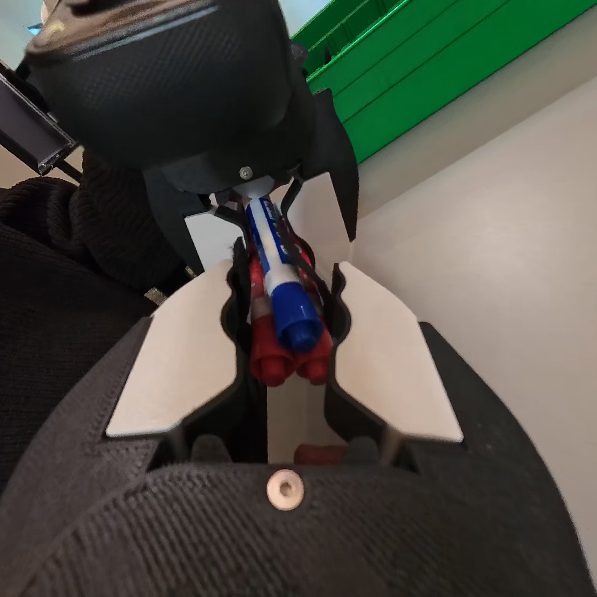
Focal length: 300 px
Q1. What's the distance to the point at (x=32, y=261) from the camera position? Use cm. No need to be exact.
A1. 27 cm

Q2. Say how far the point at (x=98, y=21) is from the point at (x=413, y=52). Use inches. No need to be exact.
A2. 12 in

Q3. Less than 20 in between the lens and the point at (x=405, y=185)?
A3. yes

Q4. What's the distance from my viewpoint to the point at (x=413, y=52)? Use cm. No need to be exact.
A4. 25 cm

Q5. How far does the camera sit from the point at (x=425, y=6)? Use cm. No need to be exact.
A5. 22 cm

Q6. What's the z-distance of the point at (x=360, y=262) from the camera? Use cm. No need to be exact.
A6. 25 cm

